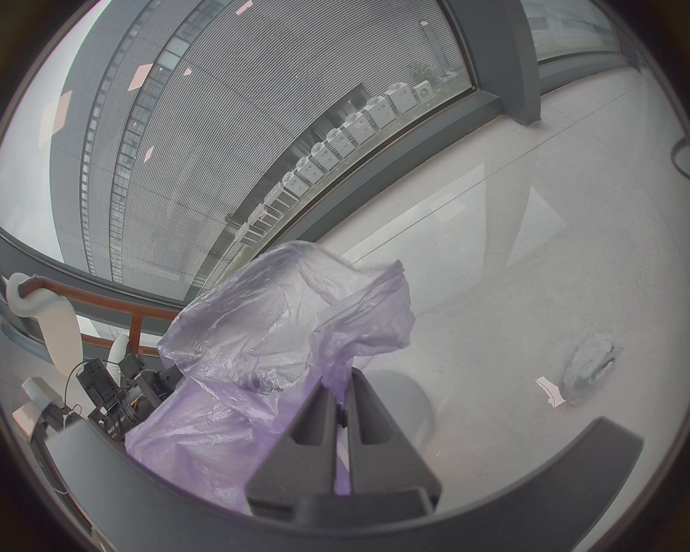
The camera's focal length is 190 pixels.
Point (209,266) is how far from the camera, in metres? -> roughly 0.627 m
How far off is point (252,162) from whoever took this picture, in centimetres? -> roughly 38.1 cm
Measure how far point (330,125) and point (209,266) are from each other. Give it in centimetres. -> roughly 64.2 cm
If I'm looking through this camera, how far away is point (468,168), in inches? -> roughly 11.8 in
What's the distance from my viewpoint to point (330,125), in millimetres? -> roughly 349 mm
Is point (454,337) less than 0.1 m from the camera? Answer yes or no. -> no
